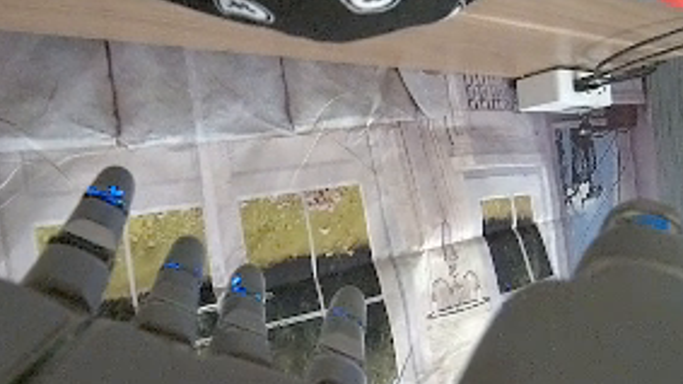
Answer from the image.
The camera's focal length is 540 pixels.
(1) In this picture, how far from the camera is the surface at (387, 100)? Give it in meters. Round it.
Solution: 0.69 m.
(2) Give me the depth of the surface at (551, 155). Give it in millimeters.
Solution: 916 mm.
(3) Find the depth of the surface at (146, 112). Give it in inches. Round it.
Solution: 21 in.
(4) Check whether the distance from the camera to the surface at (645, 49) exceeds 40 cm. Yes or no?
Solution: Yes.
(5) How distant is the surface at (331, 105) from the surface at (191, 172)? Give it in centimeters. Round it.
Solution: 19 cm.
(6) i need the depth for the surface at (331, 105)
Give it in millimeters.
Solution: 635 mm.
